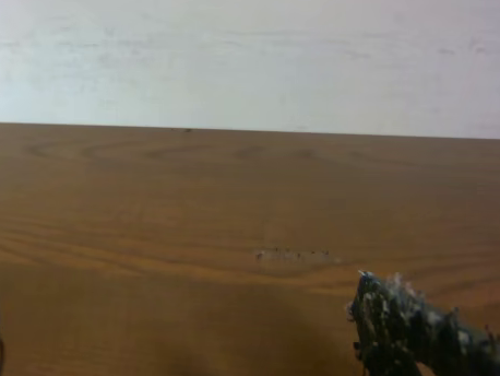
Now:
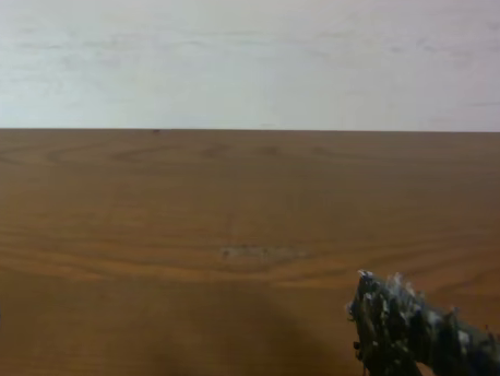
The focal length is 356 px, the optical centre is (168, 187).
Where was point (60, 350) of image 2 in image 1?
[92, 342]
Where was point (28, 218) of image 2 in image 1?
[62, 212]
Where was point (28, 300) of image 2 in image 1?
[62, 291]
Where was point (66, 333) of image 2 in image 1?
[98, 327]
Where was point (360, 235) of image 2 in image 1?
[400, 243]
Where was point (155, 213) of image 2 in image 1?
[187, 212]
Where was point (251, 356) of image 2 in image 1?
[283, 361]
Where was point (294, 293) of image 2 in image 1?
[328, 299]
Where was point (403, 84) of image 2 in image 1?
[450, 87]
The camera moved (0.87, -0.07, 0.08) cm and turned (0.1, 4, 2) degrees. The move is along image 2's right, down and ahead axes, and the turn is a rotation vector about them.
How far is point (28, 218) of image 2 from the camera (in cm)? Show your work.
In image 1: (62, 212)
Lens distortion: small
Corrected for the turn = (62, 212) rotated by (-0.1, -4, -2) degrees = (35, 217)
Shift in x = 35 - 28 = 7 px, too small to triangulate
Depth by eye: about 41.2 cm
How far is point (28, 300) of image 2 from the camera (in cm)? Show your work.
In image 1: (62, 291)
Lens distortion: small
Corrected for the turn = (62, 291) rotated by (-0.1, -4, -2) degrees = (38, 298)
Shift in x = 38 - 28 = 10 px
Pixels from centre = 38 - 168 = -130 px
Depth = (focal length * move right - pixels from centre * move ahead) / shift = (356 * 0.87 - (-130) * 0.08) / 10 = (309.72 - (-10.4)) / 10 = 320.12 / 10 = 32.0 cm
